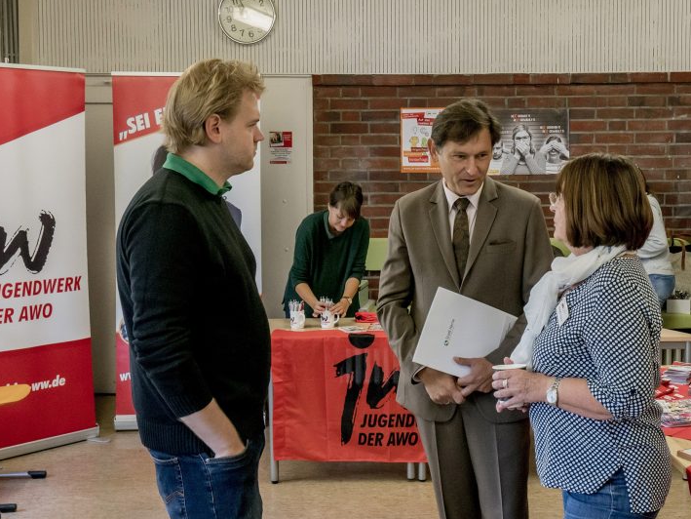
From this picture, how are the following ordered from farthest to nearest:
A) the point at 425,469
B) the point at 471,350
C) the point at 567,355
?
the point at 425,469 → the point at 471,350 → the point at 567,355

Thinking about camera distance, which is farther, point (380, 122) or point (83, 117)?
point (380, 122)

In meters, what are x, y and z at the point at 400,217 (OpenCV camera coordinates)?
(0.17, -0.13, 2.36)

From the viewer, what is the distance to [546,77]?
220 inches

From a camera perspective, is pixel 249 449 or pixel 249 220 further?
pixel 249 220

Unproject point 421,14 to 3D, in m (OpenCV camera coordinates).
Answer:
(0.56, -1.81, 5.67)

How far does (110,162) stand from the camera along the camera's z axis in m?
5.64

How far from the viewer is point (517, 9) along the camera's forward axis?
5630mm

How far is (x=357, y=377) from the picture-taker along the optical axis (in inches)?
153

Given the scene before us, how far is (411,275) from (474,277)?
0.23 meters

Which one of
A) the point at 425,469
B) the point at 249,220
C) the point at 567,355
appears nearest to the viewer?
the point at 567,355

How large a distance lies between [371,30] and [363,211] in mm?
1333

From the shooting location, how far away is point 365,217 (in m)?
5.74

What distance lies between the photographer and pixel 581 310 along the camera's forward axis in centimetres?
158

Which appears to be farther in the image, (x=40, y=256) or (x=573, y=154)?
(x=573, y=154)

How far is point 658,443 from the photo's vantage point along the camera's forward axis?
162 cm

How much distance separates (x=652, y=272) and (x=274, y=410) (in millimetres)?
2816

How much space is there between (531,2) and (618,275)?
455 centimetres

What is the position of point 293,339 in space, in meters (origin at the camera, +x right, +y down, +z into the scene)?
(-0.26, 0.40, 3.86)

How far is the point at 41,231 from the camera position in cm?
452

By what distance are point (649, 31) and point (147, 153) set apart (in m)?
3.70

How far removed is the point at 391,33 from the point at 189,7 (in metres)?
1.50

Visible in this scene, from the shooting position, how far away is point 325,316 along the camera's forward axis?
13.3 feet
